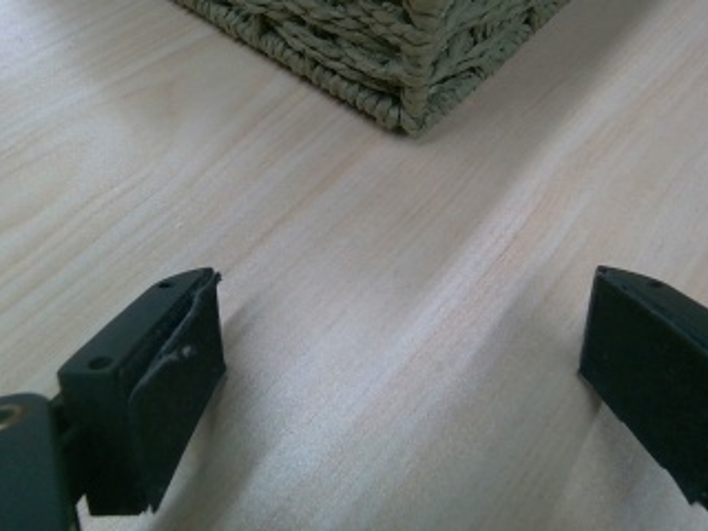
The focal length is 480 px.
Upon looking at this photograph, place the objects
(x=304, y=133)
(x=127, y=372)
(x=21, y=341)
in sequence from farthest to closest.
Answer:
(x=304, y=133) > (x=21, y=341) > (x=127, y=372)

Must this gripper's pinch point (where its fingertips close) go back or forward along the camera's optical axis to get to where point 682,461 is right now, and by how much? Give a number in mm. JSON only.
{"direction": "back", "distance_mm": 37}

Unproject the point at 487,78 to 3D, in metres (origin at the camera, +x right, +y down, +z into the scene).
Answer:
(0.052, -0.073, 0.187)

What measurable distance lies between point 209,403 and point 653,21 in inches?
9.11

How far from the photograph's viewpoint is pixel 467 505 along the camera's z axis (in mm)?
113

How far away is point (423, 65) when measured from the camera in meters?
0.149

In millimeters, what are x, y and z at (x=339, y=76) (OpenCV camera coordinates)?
(-5, -69, 174)

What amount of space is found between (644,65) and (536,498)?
6.75 inches

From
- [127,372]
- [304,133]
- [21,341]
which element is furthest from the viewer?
[304,133]

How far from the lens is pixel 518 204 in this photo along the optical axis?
156 mm

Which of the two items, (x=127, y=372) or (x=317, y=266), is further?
(x=317, y=266)

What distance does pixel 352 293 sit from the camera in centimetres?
14.0

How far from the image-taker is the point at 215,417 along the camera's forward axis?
12.4 centimetres

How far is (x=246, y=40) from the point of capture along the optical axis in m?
0.191

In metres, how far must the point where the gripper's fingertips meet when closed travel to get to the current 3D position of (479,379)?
0.036

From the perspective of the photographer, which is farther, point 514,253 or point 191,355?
point 514,253

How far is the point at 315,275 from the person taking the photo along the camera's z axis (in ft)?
0.469

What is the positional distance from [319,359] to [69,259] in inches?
3.27

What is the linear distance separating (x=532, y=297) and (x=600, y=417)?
3.6 cm

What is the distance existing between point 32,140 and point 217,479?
13.6 cm

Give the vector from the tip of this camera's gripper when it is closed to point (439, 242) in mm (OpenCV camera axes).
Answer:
(16, -15, 35)

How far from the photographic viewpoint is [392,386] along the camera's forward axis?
0.416 ft

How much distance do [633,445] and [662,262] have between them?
0.058 m

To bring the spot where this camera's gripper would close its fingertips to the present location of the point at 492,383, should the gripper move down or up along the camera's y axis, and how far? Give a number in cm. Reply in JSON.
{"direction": "down", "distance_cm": 2.4}

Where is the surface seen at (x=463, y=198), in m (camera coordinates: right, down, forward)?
(0.036, -0.022, 0.157)

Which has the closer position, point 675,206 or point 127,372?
point 127,372

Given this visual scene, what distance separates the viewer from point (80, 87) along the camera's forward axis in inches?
7.16
